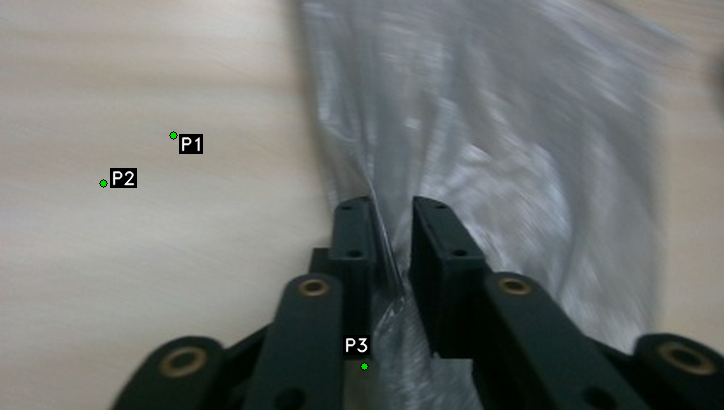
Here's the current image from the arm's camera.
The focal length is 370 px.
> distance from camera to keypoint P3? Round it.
10 cm
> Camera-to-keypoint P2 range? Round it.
11 cm
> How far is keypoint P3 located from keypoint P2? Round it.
10 cm
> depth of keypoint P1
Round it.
12 cm
